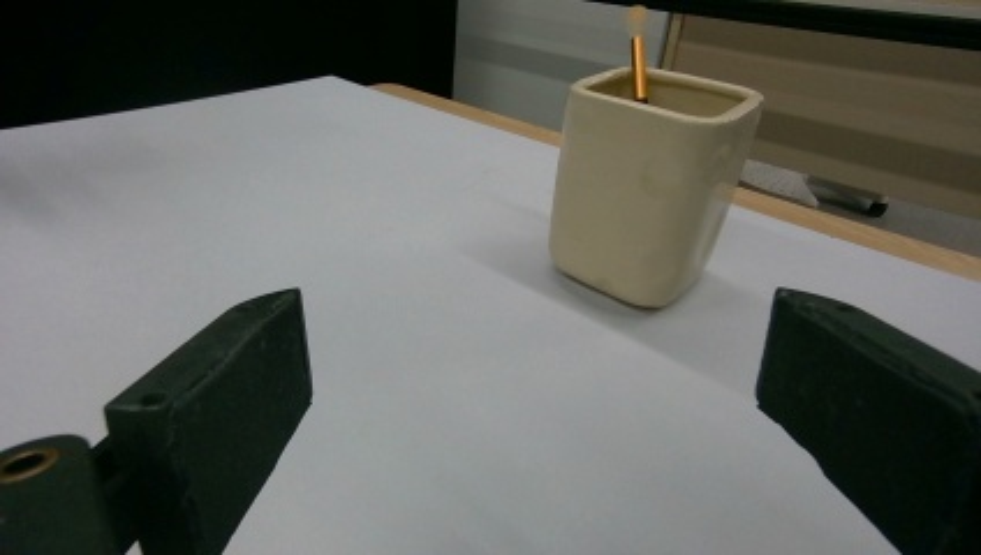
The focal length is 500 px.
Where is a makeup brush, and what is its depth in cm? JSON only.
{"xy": [635, 52], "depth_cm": 28.2}
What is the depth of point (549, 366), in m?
0.24
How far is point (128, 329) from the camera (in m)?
0.24
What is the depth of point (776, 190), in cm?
169.9
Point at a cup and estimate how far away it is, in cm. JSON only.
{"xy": [651, 156], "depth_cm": 22.8}
